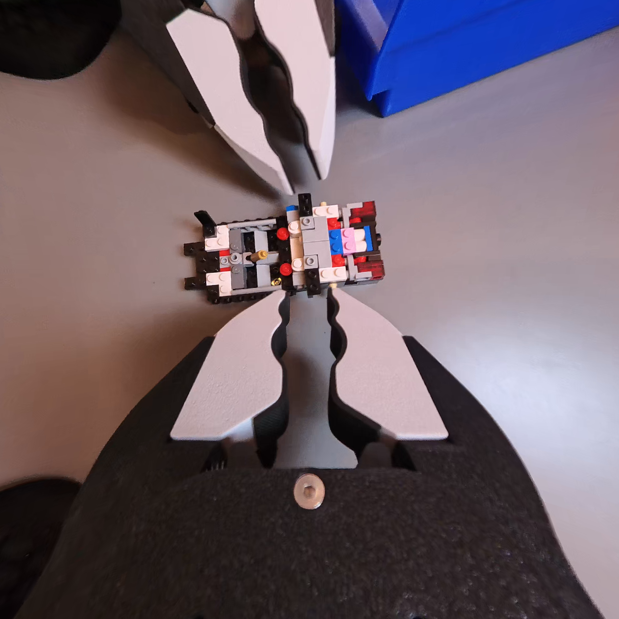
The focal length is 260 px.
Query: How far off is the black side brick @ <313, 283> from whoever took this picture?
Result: About 0.152 m.
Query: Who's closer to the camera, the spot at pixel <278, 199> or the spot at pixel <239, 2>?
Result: The spot at pixel <239, 2>.
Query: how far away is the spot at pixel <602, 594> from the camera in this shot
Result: About 0.139 m.
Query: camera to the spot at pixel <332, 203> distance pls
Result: About 0.184 m.
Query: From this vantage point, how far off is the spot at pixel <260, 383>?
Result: About 0.076 m.
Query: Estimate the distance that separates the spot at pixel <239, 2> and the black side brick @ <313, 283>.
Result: About 0.144 m.
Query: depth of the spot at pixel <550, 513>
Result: About 0.147 m.
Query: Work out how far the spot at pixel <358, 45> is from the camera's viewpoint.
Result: About 0.154 m.
